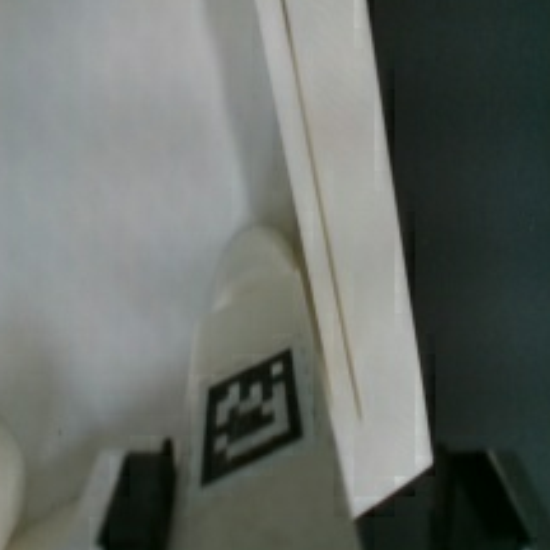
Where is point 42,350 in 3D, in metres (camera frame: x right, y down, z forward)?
(-0.088, 0.016, 0.153)

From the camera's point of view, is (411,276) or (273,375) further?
(411,276)

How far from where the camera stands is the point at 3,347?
152 millimetres

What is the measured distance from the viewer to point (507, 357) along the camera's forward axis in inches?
6.74

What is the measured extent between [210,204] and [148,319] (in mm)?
35

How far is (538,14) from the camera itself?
0.14 m

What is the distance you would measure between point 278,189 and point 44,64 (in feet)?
0.27

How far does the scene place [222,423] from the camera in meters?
0.09

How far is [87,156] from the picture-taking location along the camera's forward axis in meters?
0.14

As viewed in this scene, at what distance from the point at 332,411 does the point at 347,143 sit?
0.168 ft

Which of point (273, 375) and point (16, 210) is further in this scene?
point (16, 210)

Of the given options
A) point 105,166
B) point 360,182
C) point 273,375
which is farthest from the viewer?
point 105,166

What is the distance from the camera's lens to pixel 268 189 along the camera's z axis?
0.482 ft

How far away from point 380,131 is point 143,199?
83 millimetres

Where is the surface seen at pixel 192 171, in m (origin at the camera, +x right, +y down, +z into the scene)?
(-0.030, -0.021, 0.144)

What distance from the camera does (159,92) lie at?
13.9 centimetres

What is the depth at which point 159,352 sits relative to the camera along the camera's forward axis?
0.511ft

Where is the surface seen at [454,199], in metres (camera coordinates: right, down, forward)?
(0.069, -0.016, 0.156)

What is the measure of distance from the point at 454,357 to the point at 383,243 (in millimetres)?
66

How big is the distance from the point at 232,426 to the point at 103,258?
0.08m

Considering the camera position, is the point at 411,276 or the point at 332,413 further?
the point at 411,276

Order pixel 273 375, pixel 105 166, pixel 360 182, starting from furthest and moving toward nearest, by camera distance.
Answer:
pixel 105 166 → pixel 360 182 → pixel 273 375

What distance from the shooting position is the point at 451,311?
0.541 feet
